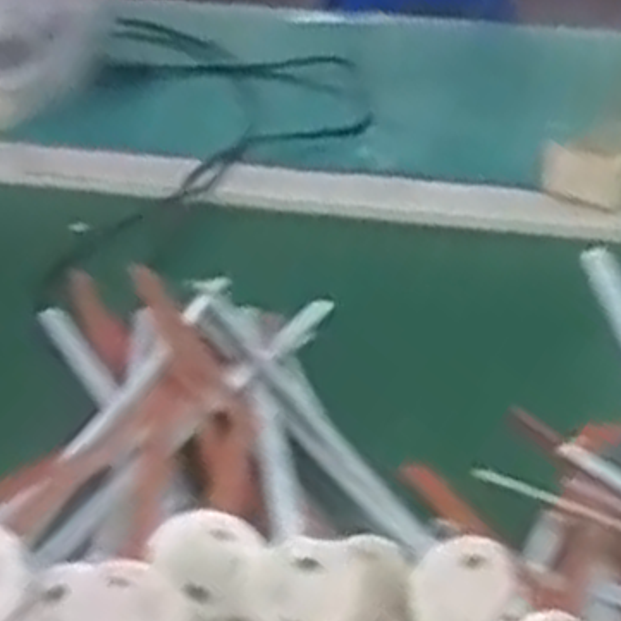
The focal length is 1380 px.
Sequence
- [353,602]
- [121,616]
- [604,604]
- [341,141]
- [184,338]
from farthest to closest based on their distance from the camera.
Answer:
[341,141], [184,338], [604,604], [353,602], [121,616]

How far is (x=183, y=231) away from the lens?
2.674 ft

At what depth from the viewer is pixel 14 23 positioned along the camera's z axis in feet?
3.230

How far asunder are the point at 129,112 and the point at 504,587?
58.9cm

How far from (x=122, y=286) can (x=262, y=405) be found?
0.517 feet

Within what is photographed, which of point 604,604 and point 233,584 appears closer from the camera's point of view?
point 233,584

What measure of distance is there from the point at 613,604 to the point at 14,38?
620 millimetres

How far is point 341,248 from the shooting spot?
2.710 ft

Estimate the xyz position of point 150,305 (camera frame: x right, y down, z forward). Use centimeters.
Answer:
(-8.3, -0.3, 71.2)

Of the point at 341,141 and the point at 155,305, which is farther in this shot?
the point at 341,141

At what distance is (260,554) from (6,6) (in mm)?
630

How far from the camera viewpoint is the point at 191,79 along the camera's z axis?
102.2cm

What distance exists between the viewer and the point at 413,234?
32.41 inches

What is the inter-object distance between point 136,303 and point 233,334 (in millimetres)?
67

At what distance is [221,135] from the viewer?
0.967 metres

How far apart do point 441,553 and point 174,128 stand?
22.28 inches

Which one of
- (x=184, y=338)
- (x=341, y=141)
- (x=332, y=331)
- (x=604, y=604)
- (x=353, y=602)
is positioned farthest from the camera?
(x=341, y=141)

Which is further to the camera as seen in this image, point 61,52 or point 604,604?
point 61,52

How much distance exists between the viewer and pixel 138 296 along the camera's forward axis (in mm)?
718

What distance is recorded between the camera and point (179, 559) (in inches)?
17.52

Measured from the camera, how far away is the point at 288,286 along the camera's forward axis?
0.787 m

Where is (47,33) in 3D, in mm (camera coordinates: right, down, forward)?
(-186, -196, 976)

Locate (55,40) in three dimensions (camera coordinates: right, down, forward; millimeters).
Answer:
(-181, -192, 982)
